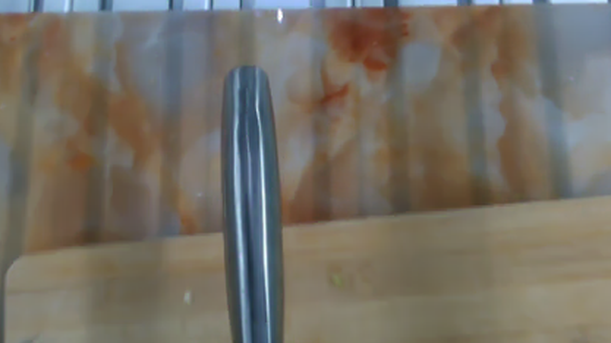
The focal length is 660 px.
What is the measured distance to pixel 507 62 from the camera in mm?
365

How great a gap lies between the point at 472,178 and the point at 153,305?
0.174 metres

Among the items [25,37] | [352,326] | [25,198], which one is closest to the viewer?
[352,326]

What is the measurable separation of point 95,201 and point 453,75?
20.2cm

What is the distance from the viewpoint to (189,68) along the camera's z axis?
0.365 metres

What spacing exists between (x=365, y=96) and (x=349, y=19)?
0.046 m

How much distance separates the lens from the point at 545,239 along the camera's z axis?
32.2 cm

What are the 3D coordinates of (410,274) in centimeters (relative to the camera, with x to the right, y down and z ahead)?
(5.0, 4.9, 31.8)

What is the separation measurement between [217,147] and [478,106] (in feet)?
0.459

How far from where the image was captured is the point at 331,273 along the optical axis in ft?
1.043

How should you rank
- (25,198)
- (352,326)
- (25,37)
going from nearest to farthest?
(352,326) → (25,198) → (25,37)

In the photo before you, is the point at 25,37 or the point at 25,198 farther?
the point at 25,37

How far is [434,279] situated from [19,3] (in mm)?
276

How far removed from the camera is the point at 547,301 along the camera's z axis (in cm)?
31.4

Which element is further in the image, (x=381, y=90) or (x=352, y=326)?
(x=381, y=90)

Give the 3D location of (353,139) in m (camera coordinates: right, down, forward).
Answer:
(0.026, -0.017, 0.353)

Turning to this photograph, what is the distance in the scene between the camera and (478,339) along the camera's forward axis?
12.19 inches

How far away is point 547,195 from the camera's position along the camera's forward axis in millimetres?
345

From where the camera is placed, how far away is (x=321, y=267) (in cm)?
31.8

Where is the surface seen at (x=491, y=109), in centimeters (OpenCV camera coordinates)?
(9.8, -3.3, 35.7)

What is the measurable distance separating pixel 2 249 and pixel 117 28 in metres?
0.137

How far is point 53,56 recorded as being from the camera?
366mm

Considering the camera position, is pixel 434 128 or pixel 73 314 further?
pixel 434 128
